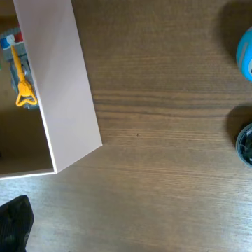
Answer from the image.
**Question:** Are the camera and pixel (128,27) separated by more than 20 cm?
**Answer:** yes

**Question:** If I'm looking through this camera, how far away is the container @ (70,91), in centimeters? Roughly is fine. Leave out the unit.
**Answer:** 25

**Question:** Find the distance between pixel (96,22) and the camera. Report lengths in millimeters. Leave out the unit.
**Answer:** 279

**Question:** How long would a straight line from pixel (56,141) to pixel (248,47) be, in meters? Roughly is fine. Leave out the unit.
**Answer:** 0.19

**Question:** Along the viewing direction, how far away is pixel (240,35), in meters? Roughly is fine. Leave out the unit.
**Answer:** 0.23

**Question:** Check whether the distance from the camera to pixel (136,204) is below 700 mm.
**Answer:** yes

